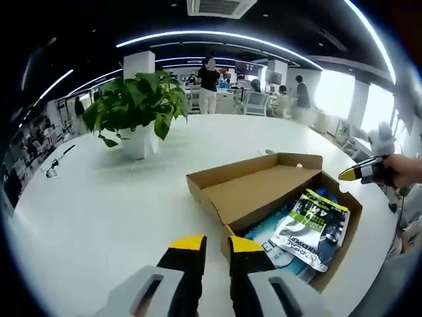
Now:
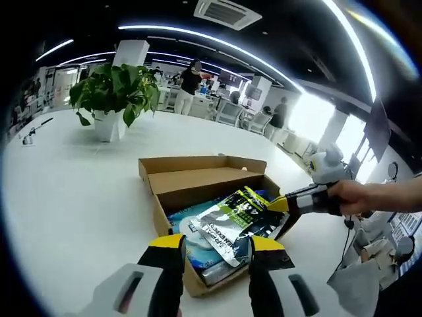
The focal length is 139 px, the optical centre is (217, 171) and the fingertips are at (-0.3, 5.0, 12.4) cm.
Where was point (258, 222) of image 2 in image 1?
[330, 222]
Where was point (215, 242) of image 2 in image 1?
[301, 253]
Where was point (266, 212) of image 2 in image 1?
[332, 210]
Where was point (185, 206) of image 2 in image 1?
[254, 224]
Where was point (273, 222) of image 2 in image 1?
[341, 218]
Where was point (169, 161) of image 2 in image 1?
[219, 171]
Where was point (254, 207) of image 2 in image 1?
[321, 208]
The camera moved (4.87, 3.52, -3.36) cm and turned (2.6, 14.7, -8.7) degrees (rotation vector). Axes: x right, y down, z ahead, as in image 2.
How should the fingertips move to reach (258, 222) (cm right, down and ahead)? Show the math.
Same point in image 1: (330, 222)
Lens distortion: too large to triangulate
Estimated depth ≈ 24.7 cm
Right of the camera ≈ 8.0 cm
Down from the camera ≈ 9.9 cm
Offset = (right, down, depth) − fingertips = (8.0, 9.9, 24.7) − (-0.3, 5.0, 12.4) = (8.3, 4.9, 12.3) cm
Between the fingers? no
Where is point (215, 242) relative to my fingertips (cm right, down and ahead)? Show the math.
Same point in image 1: (301, 253)
Lens distortion: too large to triangulate
Estimated depth ≈ 20.9 cm
Right of the camera ≈ -0.3 cm
Down from the camera ≈ 11.6 cm
Offset = (right, down, depth) − fingertips = (-0.3, 11.6, 20.9) − (-0.3, 5.0, 12.4) = (0.0, 6.6, 8.5) cm
Between the fingers? no
